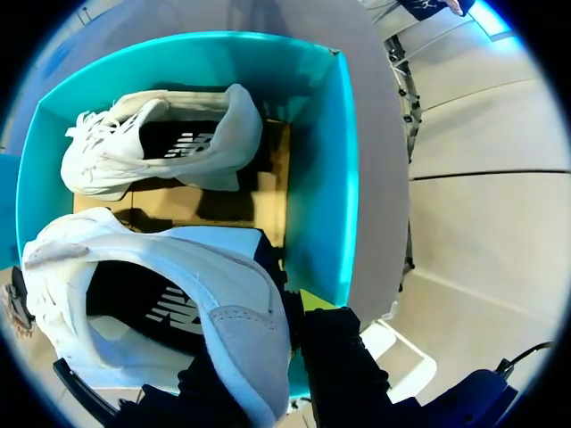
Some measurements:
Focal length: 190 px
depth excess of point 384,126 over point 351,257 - 168mm
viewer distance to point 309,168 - 170mm
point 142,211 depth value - 196mm
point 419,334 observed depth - 793mm
